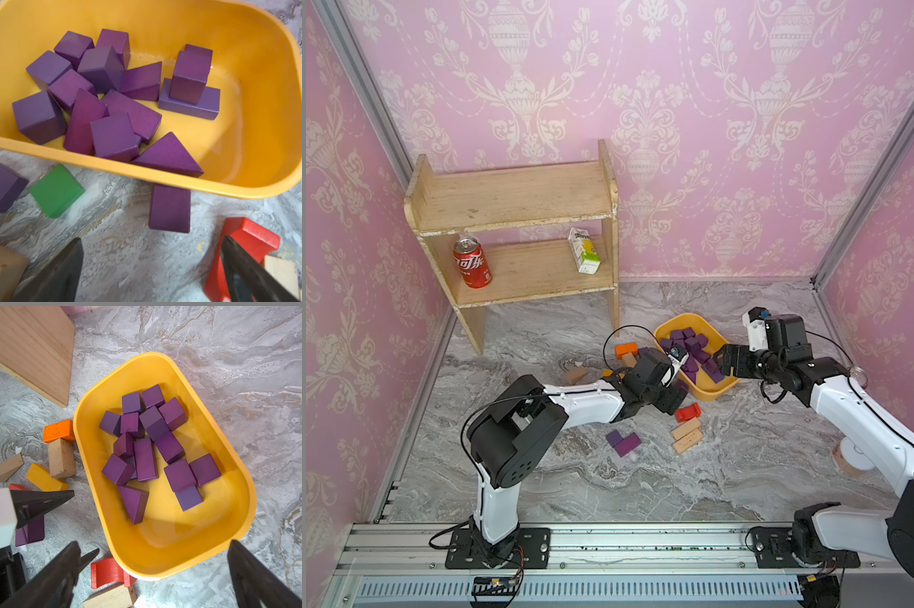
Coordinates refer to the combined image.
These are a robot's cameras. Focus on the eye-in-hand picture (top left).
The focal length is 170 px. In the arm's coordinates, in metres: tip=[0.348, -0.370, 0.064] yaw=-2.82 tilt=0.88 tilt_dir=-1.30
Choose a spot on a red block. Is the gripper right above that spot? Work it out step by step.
Red block: at (250, 240)
Where the gripper would land: (149, 238)
Offset right in the image ≈ 0.071 m
Offset up in the image ≈ -0.001 m
Image right, in the arm's axes = (cos(yaw), sin(yaw)) = (cos(-2.82), sin(-2.82)) = (-0.949, -0.316)
Image up, in the arm's axes = (-sin(yaw), cos(yaw)) = (0.316, -0.949)
Move = offset right · image right + offset up · image up = 0.071 · (-0.949, -0.316) + (-0.001) · (0.316, -0.949) = (-0.068, -0.021) m
Goal = tip + move = (0.348, -0.370) + (-0.068, -0.021) = (0.280, -0.391) m
Length of the move = √((-0.068)² + (-0.021)²) = 0.071 m
Lined up (within 0.02 m)? 0.071 ≥ 0.02, so no
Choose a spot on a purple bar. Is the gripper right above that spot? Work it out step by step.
Purple bar: at (171, 208)
Where the gripper would land: (149, 238)
Offset right in the image ≈ 0.015 m
Offset up in the image ≈ 0.019 m
Image right, in the arm's axes = (cos(yaw), sin(yaw)) = (cos(-2.82), sin(-2.82)) = (-0.949, -0.316)
Image up, in the arm's axes = (-sin(yaw), cos(yaw)) = (0.316, -0.949)
Move = offset right · image right + offset up · image up = 0.015 · (-0.949, -0.316) + 0.019 · (0.316, -0.949) = (-0.008, -0.023) m
Goal = tip + move = (0.348, -0.370) + (-0.008, -0.023) = (0.340, -0.393) m
Length of the move = √((-0.008)² + (-0.023)²) = 0.024 m
Lined up (within 0.02 m)? 0.024 ≥ 0.02, so no
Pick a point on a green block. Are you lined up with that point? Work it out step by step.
Green block: at (57, 190)
Where the gripper would land: (149, 238)
Offset right in the image ≈ -0.075 m
Offset up in the image ≈ 0.034 m
Image right, in the arm's axes = (cos(yaw), sin(yaw)) = (cos(-2.82), sin(-2.82)) = (-0.949, -0.316)
Image up, in the arm's axes = (-sin(yaw), cos(yaw)) = (0.316, -0.949)
Move = offset right · image right + offset up · image up = -0.075 · (-0.949, -0.316) + 0.034 · (0.316, -0.949) = (0.082, -0.009) m
Goal = tip + move = (0.348, -0.370) + (0.082, -0.009) = (0.430, -0.379) m
Length of the move = √(0.082² + (-0.009)²) = 0.082 m
Lined up (within 0.02 m)? 0.082 ≥ 0.02, so no
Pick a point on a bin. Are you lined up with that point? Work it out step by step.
Bin: at (265, 104)
Where the gripper would land: (149, 238)
Offset right in the image ≈ 0.102 m
Offset up in the image ≈ 0.102 m
Image right, in the arm's axes = (cos(yaw), sin(yaw)) = (cos(-2.82), sin(-2.82)) = (-0.949, -0.316)
Image up, in the arm's axes = (-sin(yaw), cos(yaw)) = (0.316, -0.949)
Move = offset right · image right + offset up · image up = 0.102 · (-0.949, -0.316) + 0.102 · (0.316, -0.949) = (-0.065, -0.129) m
Goal = tip + move = (0.348, -0.370) + (-0.065, -0.129) = (0.283, -0.499) m
Length of the move = √((-0.065)² + (-0.129)²) = 0.144 m
Lined up (within 0.02 m)? 0.144 ≥ 0.02, so no
